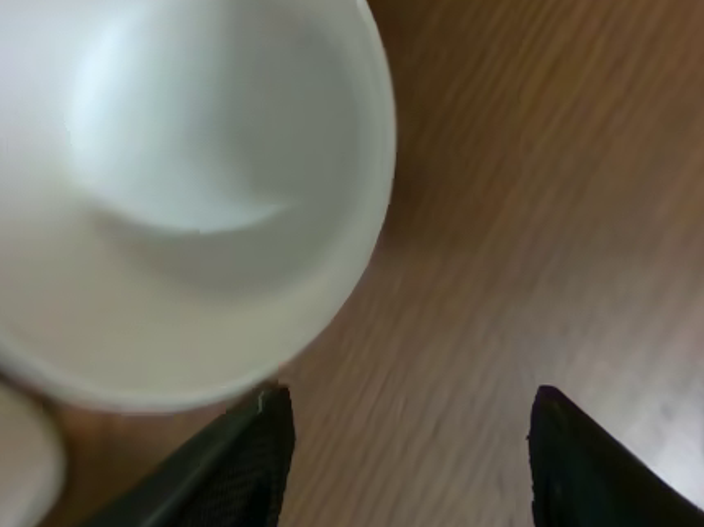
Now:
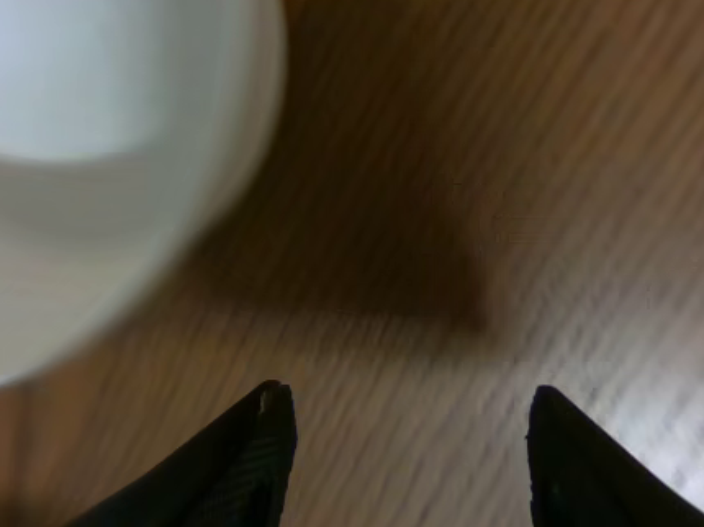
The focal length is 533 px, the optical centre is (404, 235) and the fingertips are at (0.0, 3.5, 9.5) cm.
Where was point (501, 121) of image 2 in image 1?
[491, 114]
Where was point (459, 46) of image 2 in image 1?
[457, 62]
